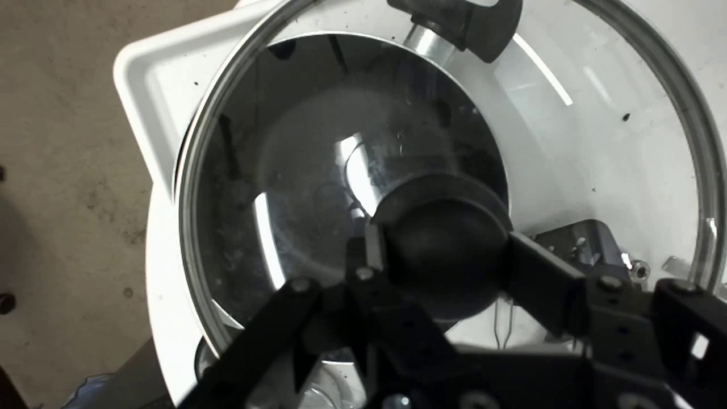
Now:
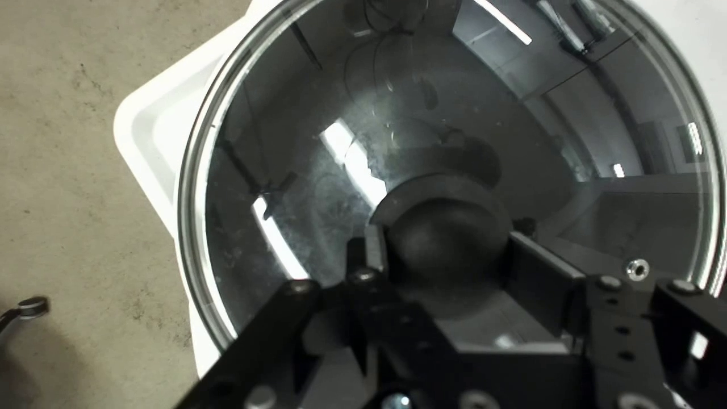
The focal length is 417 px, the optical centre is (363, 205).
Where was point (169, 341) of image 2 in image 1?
[118, 235]
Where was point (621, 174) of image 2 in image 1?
hidden
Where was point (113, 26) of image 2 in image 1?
out of view
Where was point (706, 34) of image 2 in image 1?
[567, 121]
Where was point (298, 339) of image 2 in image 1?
on the gripper
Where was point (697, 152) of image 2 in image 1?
hidden
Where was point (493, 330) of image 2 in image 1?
hidden
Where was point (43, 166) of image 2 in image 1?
[18, 38]
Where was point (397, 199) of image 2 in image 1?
moved
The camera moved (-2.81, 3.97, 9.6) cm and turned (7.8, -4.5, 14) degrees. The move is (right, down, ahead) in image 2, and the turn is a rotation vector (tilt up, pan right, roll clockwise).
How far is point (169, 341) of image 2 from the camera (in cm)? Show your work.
Match in image 1: (118, 235)
Lens distortion: small
Without the rotation = (118, 235) rotated by (-7.8, 4.5, -14) degrees = (175, 344)
Parallax in x = 175 − 169 = 6 px, too small to triangulate
Depth ≈ 117.2 cm
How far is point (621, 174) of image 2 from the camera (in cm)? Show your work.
Match in image 1: hidden, so can't triangulate
Depth ≈ 20.6 cm
